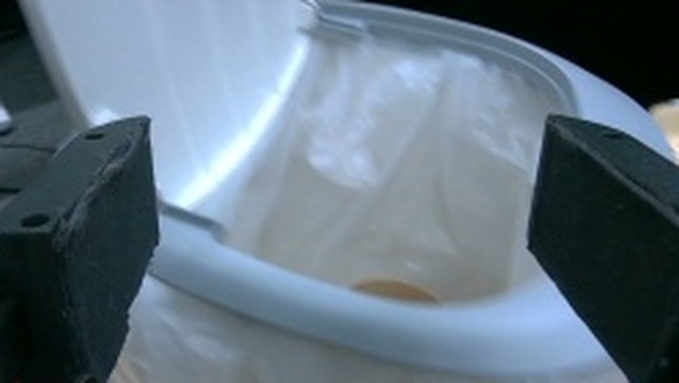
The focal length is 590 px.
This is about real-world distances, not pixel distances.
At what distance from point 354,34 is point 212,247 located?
160 mm

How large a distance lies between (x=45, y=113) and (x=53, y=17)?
5.828ft

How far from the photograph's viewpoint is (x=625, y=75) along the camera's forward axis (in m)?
1.119

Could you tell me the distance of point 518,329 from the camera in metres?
0.154

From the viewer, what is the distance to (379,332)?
0.504 ft

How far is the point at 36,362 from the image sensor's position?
0.249 ft

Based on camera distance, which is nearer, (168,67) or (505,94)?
(168,67)

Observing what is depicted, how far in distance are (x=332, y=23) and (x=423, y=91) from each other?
0.056 m

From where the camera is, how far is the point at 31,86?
1.816 metres

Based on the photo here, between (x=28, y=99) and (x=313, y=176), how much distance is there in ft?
5.767

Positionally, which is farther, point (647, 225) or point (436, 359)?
point (436, 359)

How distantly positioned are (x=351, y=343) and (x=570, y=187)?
7.7 centimetres

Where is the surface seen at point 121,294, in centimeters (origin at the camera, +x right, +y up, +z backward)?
(-3.4, -1.6, -9.0)

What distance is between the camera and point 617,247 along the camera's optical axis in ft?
0.288

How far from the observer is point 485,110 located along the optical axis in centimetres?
28.5

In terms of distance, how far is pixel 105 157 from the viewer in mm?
89

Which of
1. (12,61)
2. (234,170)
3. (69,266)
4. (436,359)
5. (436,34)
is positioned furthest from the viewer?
(12,61)

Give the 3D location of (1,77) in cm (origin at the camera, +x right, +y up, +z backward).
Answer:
(-109.7, 36.8, -183.7)

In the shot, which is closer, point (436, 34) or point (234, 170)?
point (234, 170)

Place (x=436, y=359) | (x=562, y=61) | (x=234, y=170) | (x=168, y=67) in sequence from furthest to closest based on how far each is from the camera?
(x=562, y=61)
(x=234, y=170)
(x=168, y=67)
(x=436, y=359)

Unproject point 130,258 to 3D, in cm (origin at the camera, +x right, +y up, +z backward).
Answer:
(-3.4, -1.1, -9.3)

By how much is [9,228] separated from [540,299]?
133mm

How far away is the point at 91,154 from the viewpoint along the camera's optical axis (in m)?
0.090
